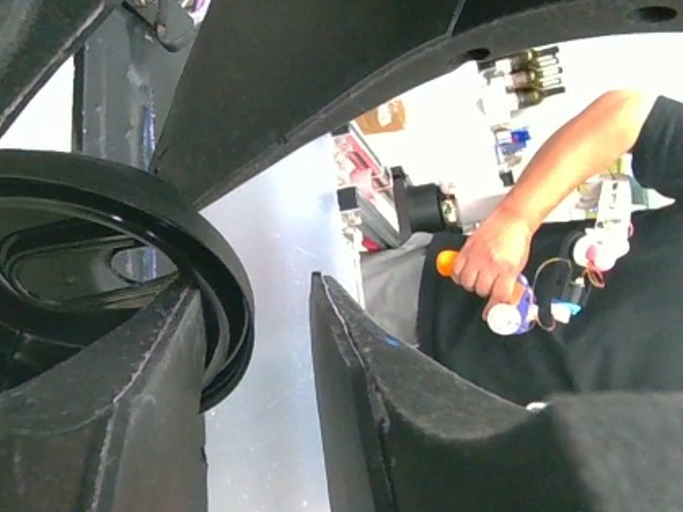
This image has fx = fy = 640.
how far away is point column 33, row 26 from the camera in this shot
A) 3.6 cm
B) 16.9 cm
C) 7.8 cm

C)

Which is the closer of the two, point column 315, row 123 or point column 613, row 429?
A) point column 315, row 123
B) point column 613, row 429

B)

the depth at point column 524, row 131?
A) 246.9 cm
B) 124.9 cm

A)

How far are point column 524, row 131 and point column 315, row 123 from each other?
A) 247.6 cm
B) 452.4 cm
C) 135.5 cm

A)

